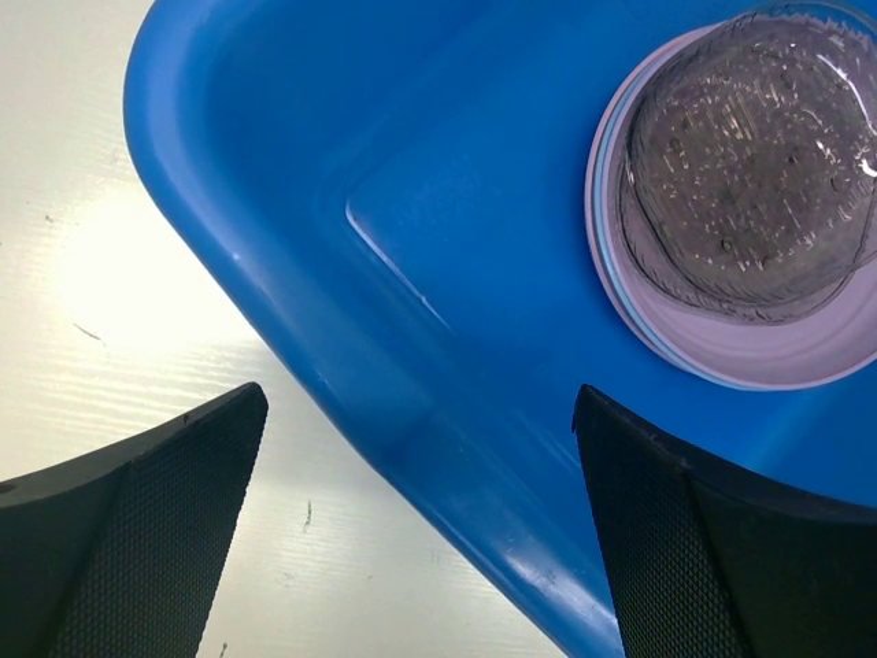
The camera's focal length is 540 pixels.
Operator: After a 10 inches push forward along its pointing axis, is the end effector still shy of the blue plastic bin @ (366, 163)? Reply YES or NO.
Robot: NO
Operator: Which direction, left or right, aligns the end effector with the blue plastic bin @ (366, 163)?
Robot: left
